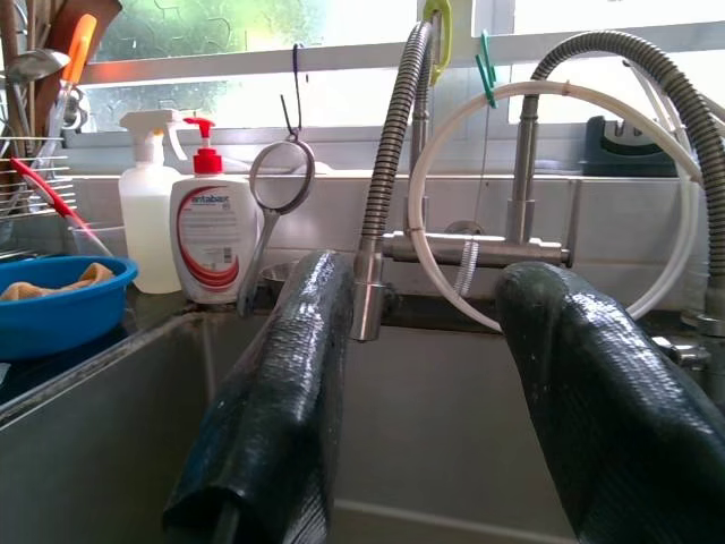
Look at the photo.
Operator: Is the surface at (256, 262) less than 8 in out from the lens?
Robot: Nope.
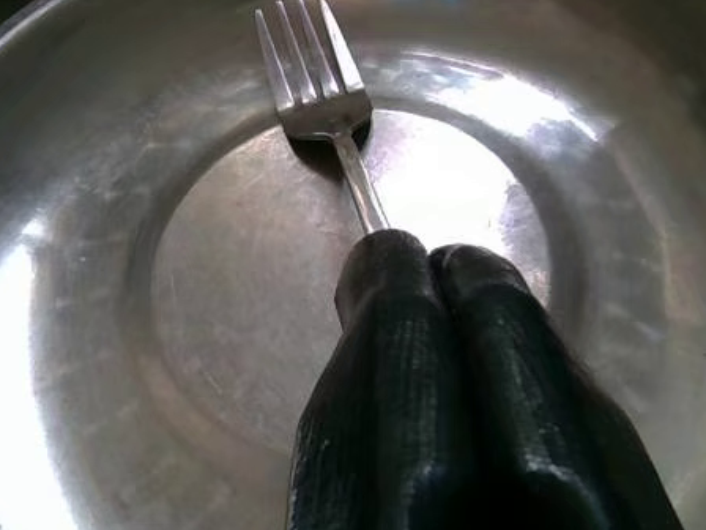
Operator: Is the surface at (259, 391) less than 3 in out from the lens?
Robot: Nope.
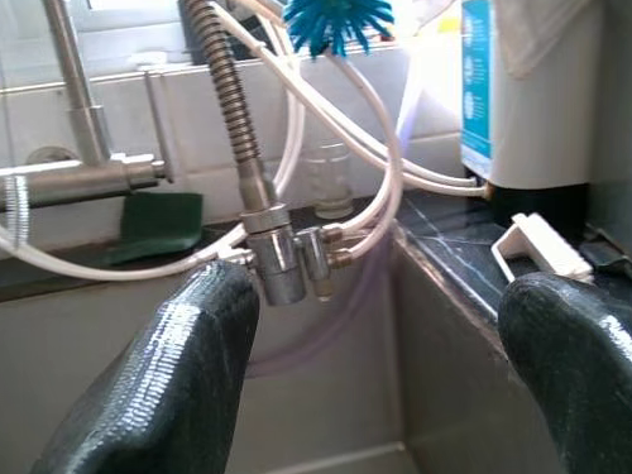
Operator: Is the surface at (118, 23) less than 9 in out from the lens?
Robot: Nope.
